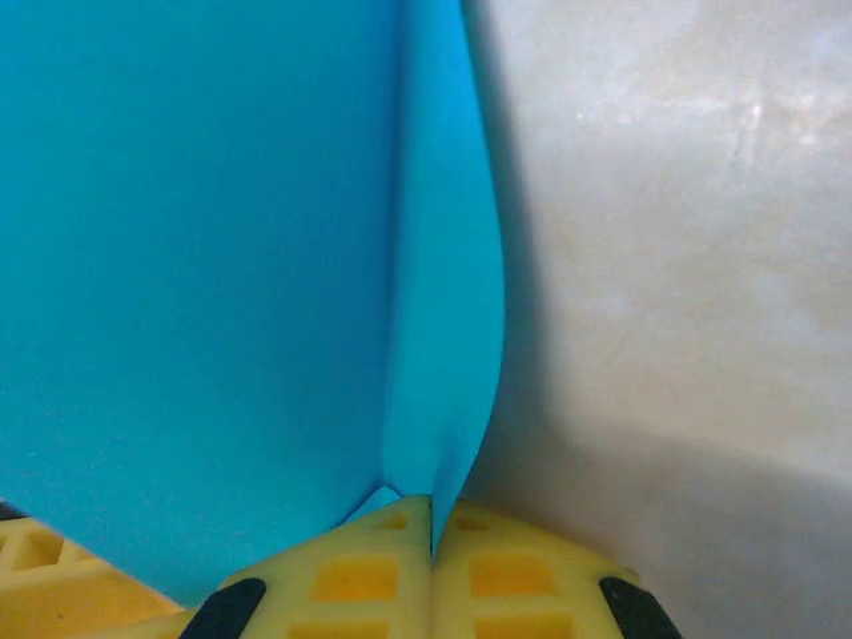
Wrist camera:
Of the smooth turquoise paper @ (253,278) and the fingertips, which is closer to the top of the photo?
the smooth turquoise paper @ (253,278)

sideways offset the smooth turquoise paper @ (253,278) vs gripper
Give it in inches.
1 inch left

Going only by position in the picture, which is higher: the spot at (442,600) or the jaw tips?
the jaw tips

